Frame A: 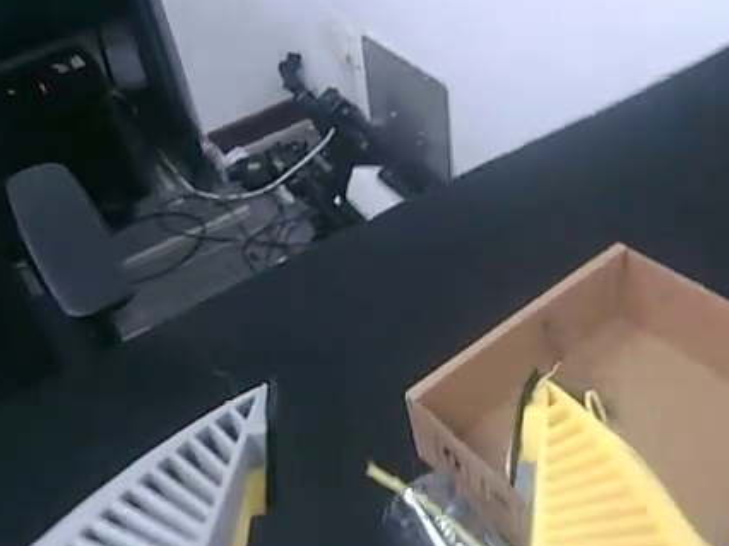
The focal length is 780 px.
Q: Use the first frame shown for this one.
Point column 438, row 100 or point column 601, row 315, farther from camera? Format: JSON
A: {"result": "point column 438, row 100"}
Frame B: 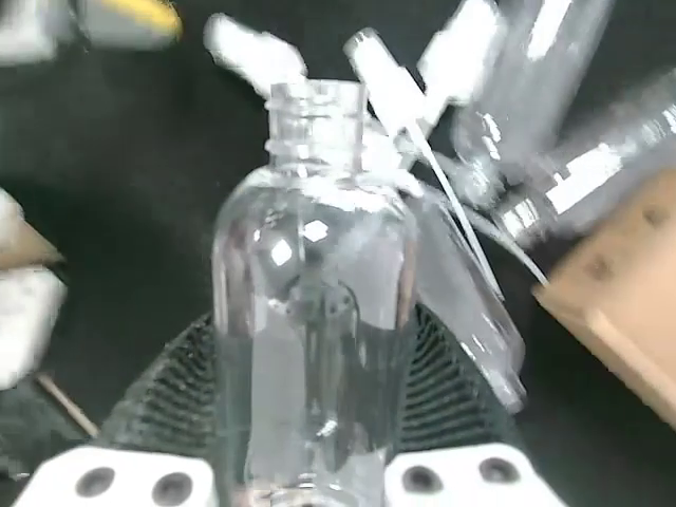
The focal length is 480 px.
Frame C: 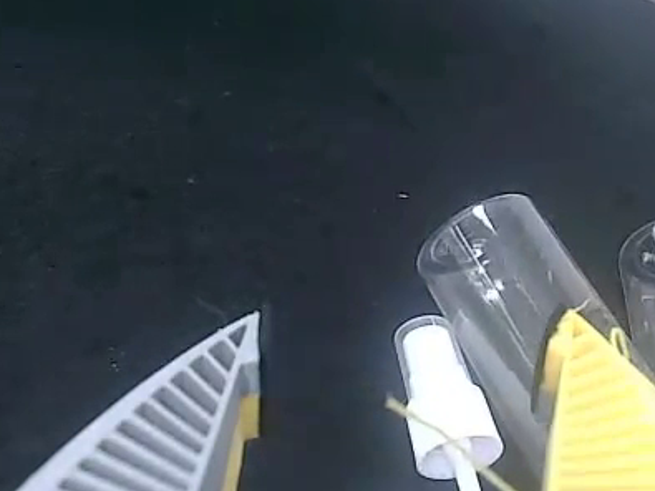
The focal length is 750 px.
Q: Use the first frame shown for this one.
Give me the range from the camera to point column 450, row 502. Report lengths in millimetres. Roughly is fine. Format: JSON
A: {"result_mm": 394}
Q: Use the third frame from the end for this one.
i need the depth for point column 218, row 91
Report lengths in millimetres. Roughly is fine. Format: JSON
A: {"result_mm": 1875}
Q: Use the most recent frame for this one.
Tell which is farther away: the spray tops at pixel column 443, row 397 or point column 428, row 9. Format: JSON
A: {"result": "point column 428, row 9"}
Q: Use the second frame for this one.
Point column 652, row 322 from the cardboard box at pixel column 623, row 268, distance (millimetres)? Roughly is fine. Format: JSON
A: {"result_mm": 37}
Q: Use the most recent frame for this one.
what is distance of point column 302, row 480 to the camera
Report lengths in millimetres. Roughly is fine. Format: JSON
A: {"result_mm": 192}
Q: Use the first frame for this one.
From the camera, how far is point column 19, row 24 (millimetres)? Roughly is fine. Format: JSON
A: {"result_mm": 1598}
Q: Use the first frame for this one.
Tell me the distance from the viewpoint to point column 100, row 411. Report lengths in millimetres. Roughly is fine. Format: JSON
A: {"result_mm": 487}
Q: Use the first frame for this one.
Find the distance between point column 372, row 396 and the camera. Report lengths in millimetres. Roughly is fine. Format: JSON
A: {"result_mm": 454}
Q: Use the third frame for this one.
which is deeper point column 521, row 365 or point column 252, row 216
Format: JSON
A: {"result": "point column 252, row 216"}
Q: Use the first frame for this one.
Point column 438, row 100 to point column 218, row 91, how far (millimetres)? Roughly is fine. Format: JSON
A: {"result_mm": 738}
